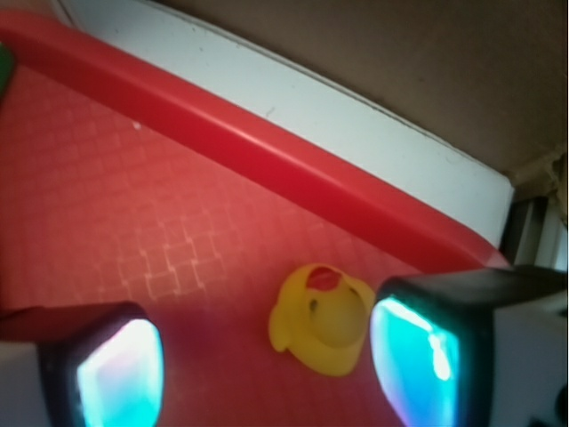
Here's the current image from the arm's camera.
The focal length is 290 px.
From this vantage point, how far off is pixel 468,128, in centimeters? 11.9
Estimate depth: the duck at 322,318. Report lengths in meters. 0.085
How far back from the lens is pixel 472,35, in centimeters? 8.7
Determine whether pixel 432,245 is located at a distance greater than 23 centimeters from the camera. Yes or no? no
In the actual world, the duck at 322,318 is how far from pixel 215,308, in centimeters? 3.7
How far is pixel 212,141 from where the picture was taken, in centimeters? 10.4
